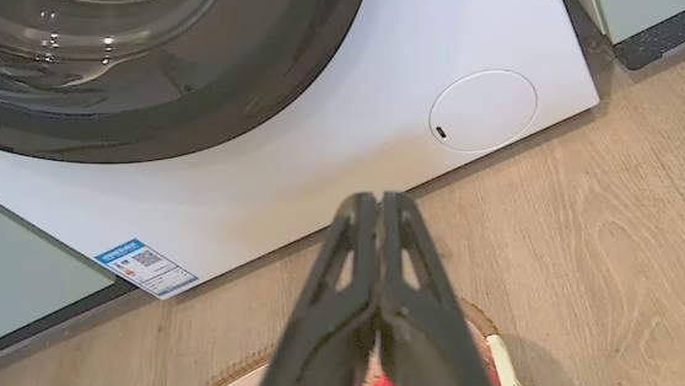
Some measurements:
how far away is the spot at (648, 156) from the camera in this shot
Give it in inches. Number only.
23.2
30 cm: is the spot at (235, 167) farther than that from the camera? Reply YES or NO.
YES
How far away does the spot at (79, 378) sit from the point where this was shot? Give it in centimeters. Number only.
88.6
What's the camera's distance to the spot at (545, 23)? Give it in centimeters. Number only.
53.8
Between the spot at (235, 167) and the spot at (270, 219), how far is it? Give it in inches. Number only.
3.8
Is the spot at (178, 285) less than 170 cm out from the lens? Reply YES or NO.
YES
